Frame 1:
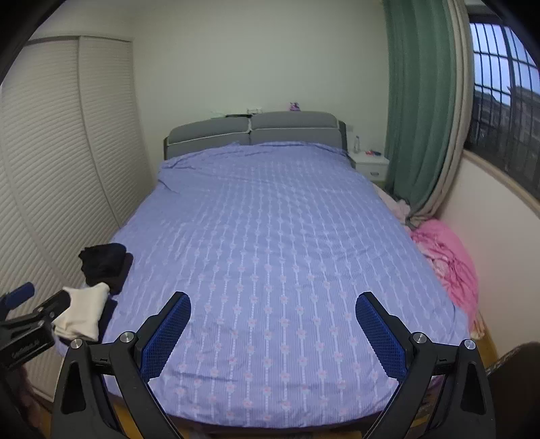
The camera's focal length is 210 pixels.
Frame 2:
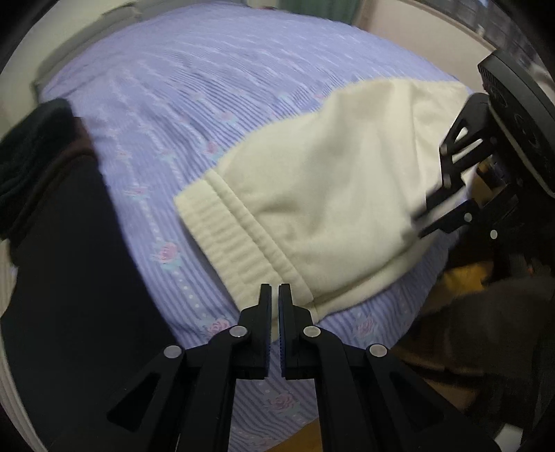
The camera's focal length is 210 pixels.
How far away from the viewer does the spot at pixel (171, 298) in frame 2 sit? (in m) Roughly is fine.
0.2 m

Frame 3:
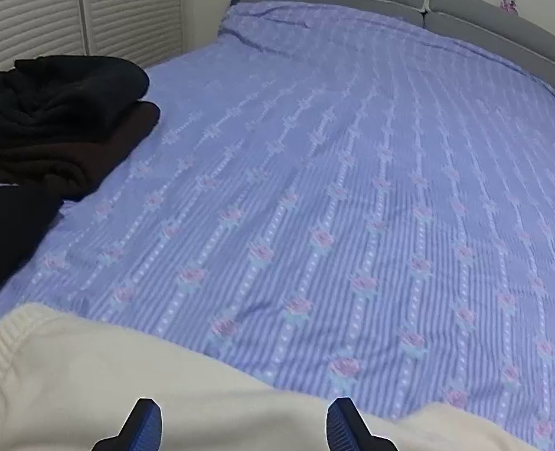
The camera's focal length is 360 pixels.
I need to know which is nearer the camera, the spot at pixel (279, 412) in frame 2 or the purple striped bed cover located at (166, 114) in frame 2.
the spot at pixel (279, 412) in frame 2

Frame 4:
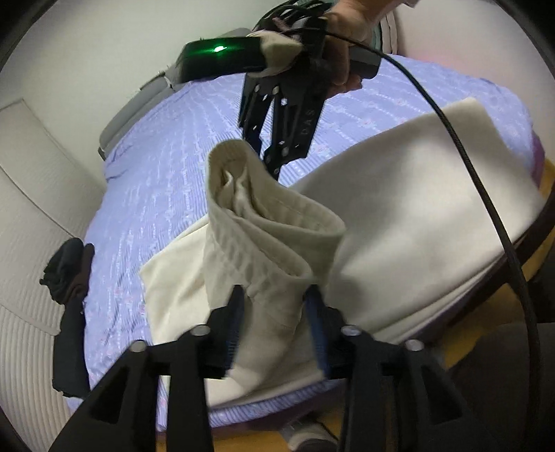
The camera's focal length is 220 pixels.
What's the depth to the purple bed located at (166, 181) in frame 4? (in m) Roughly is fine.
0.5 m

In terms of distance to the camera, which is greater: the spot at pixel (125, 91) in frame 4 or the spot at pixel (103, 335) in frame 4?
the spot at pixel (125, 91) in frame 4

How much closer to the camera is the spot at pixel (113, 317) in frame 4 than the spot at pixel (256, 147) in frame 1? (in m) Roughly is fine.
1.5 m

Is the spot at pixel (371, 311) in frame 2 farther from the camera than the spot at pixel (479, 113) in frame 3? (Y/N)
N

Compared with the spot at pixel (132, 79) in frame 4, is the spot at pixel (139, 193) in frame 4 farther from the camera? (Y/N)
N

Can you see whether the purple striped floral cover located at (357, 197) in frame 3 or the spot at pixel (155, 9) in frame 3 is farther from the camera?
the spot at pixel (155, 9) in frame 3

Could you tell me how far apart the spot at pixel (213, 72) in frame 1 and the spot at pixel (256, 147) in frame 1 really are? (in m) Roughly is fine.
1.2 m

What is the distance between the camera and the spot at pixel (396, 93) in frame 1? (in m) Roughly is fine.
1.8 m

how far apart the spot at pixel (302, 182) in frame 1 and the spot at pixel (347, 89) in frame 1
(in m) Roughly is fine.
1.6 m

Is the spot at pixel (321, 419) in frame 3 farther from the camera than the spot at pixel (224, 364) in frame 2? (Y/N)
Y

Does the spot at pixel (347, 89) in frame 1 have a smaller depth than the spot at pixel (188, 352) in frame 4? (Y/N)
N

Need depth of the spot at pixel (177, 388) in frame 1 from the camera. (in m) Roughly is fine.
0.5 m

